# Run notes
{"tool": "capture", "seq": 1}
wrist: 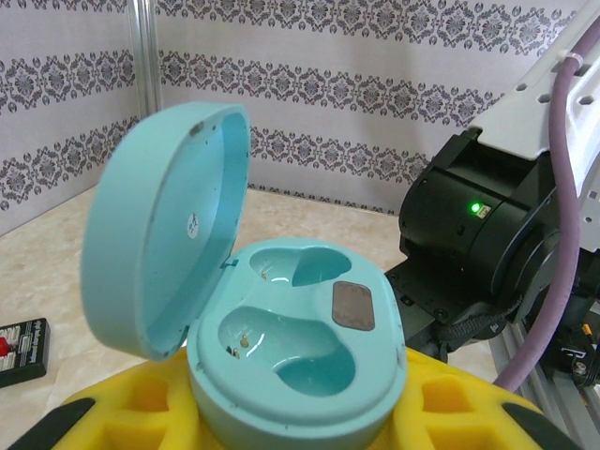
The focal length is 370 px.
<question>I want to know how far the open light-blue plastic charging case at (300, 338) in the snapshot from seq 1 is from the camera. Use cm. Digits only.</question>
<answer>7.1</answer>
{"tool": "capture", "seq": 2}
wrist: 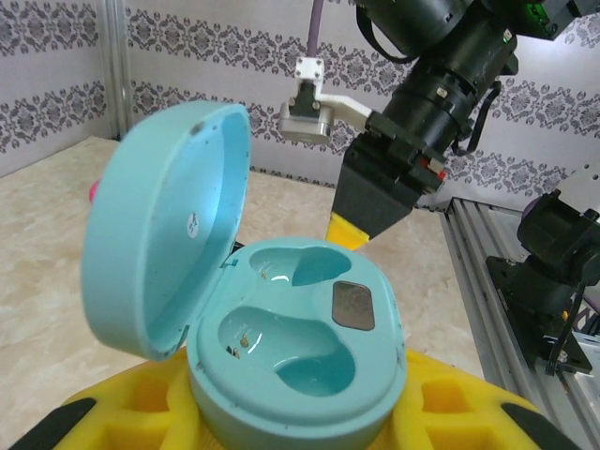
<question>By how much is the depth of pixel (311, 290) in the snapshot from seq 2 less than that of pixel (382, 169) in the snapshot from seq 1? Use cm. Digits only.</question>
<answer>69.6</answer>
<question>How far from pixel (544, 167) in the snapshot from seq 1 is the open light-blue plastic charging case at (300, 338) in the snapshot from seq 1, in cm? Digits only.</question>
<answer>17.9</answer>
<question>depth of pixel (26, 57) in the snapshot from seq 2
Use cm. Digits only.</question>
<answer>56.8</answer>
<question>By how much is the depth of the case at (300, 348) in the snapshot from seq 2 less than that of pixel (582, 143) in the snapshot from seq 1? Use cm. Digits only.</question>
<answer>12.0</answer>
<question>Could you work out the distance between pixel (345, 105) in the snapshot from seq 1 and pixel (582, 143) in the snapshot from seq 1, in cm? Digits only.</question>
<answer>58.1</answer>
